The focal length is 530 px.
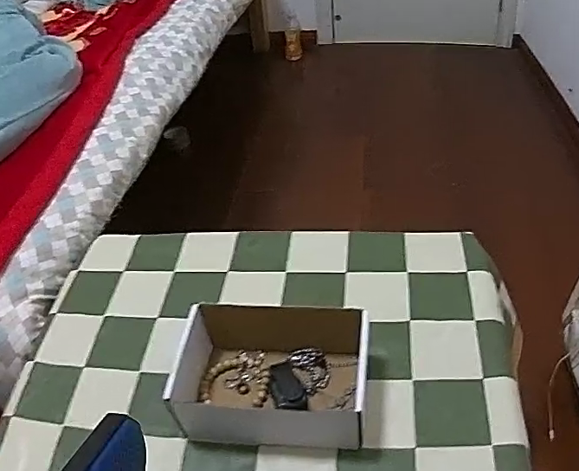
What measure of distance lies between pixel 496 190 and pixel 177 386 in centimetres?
127.0

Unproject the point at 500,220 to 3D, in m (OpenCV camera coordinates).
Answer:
(0.578, -0.046, 1.387)

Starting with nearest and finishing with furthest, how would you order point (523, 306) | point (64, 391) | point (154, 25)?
point (64, 391), point (523, 306), point (154, 25)

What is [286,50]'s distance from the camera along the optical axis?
93.20 inches

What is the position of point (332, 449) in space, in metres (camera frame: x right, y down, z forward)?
(0.038, 0.204, 0.479)

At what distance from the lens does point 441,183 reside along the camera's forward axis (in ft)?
5.036

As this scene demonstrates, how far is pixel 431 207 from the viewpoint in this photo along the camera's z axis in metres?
1.460

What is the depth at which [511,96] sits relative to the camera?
194.8 centimetres

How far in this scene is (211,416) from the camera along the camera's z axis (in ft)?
1.525

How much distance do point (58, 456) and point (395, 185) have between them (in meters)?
1.250

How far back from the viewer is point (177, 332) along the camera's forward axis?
615mm

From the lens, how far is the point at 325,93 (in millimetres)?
2052

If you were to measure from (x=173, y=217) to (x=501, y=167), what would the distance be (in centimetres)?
101.5

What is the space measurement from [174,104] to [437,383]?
0.929 m

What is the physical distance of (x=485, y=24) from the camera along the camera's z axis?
2.283m

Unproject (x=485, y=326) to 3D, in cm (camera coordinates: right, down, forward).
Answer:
(22.1, 10.3, 56.8)

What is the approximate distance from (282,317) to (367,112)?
4.905 ft

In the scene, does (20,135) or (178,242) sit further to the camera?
(20,135)

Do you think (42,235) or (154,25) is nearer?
(42,235)

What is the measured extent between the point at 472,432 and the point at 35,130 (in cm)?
93.9

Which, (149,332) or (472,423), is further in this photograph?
(149,332)

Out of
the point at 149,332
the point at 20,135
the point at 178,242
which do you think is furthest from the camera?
the point at 20,135

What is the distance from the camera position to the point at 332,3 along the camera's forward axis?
7.640 ft
